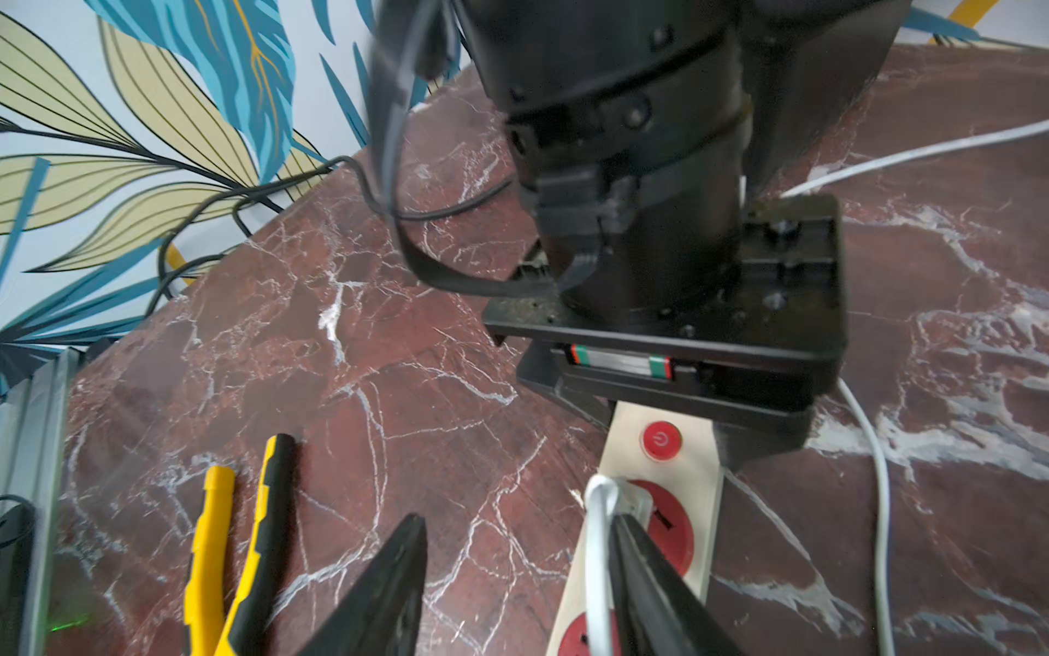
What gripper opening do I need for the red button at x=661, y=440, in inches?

0.6 inches or so.

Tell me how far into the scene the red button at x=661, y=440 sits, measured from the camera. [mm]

The red button at x=661, y=440 sits about 158 millimetres away.

